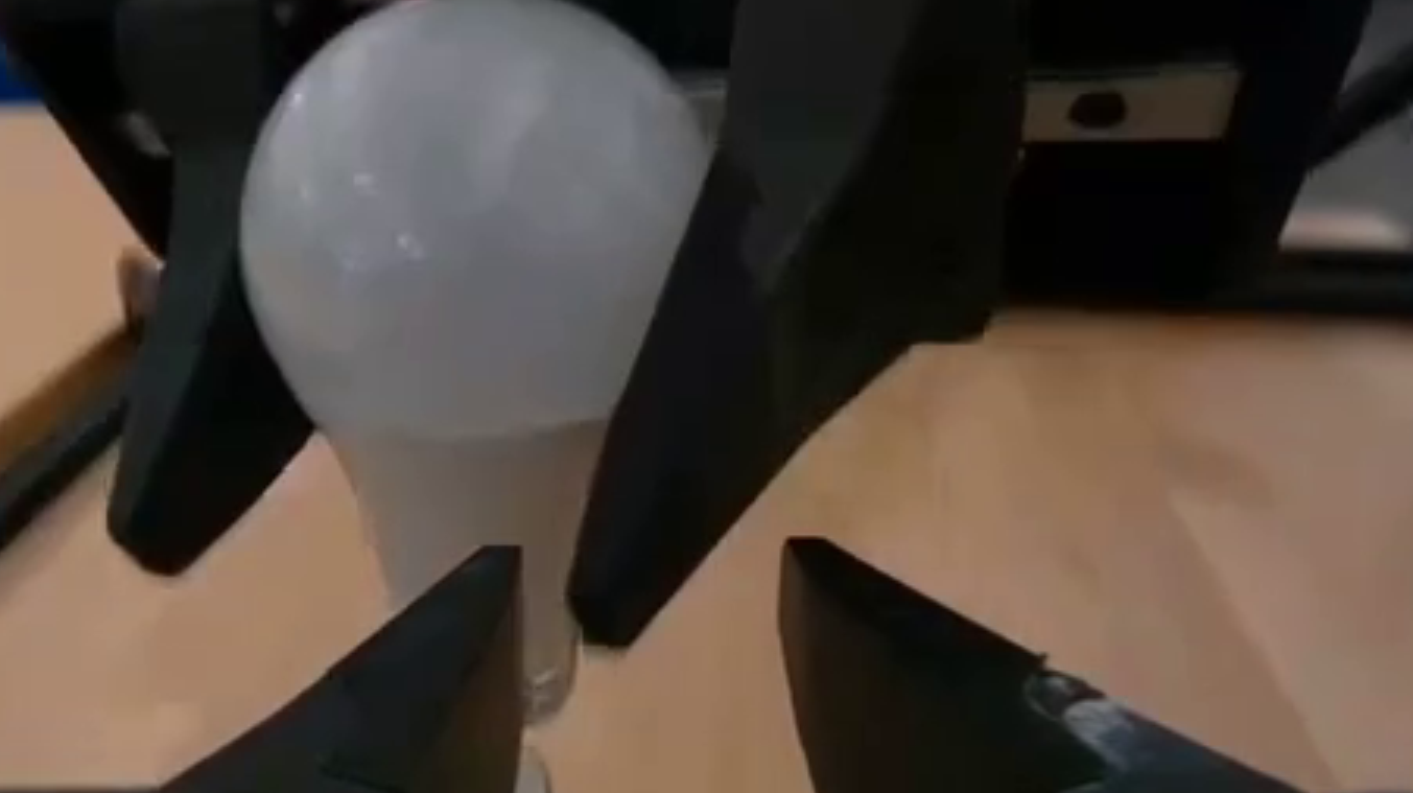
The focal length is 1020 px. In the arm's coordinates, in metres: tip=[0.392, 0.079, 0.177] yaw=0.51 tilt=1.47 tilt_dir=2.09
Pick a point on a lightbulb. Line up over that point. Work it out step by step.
Lightbulb: at (474, 220)
Where the gripper would land: (658, 592)
Offset right in the picture: about -0.018 m
Offset up in the picture: about 0.003 m
Picture right, in the arm's axes = (cos(yaw), sin(yaw)) = (cos(0.51), sin(0.51)) = (0.873, 0.488)
Picture up, in the arm's axes = (-sin(yaw), cos(yaw)) = (-0.488, 0.873)
Move = offset right * picture right + offset up * picture up = -0.018 * (0.873, 0.488) + 0.003 * (-0.488, 0.873) = (-0.017, -0.006) m
New position = tip + move = (0.392, 0.079) + (-0.017, -0.006) = (0.375, 0.073) m
Distance to move = sqrt((-0.017)^2 + (-0.006)^2) = 0.018 m
Already lined up (within 0.02 m)? 0.018 < 0.02, so yes
